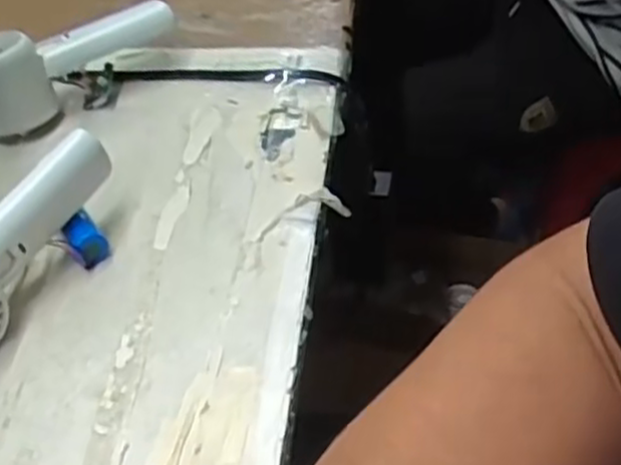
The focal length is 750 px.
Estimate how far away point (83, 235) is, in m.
0.442
